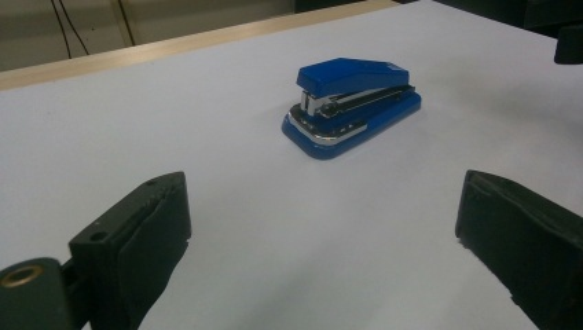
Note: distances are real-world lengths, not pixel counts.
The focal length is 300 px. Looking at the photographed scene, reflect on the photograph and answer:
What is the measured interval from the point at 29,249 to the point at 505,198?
222mm

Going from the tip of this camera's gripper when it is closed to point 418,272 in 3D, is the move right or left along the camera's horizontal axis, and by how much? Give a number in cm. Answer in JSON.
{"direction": "right", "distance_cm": 6.1}

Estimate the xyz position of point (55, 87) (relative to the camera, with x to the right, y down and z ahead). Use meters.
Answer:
(-0.224, -0.074, 0.280)

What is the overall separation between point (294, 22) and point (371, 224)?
1.350 feet

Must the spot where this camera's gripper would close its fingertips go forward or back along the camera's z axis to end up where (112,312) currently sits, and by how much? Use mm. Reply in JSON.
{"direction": "back", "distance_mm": 53}

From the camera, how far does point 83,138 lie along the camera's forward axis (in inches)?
9.16

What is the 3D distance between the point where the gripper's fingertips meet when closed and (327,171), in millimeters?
107

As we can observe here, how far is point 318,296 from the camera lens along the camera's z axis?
154 mm

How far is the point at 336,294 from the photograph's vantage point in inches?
6.12

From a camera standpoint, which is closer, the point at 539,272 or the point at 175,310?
the point at 539,272

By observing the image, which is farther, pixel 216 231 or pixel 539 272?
pixel 216 231

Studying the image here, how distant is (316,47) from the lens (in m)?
0.372

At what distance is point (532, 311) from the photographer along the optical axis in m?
0.069

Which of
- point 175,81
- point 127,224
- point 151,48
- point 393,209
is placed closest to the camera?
point 127,224

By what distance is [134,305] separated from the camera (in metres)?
0.064

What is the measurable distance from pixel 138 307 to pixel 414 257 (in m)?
0.152

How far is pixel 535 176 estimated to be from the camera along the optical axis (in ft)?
0.743

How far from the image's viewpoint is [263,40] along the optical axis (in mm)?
379

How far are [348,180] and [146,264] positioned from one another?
0.536 ft

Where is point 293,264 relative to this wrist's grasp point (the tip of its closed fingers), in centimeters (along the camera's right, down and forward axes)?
(-0.9, 4.8, 5.3)

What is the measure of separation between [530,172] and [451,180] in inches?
2.67

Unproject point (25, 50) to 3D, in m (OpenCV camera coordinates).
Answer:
(-0.929, -0.401, 1.035)

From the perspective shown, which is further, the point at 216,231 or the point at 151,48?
the point at 151,48

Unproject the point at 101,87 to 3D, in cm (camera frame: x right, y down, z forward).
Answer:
(-18.4, -7.5, 28.5)

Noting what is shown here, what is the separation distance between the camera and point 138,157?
0.722 feet

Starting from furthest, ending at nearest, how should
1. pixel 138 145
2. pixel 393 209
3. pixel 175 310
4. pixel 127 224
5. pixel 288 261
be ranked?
1. pixel 138 145
2. pixel 393 209
3. pixel 288 261
4. pixel 175 310
5. pixel 127 224

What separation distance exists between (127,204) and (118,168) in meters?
0.162
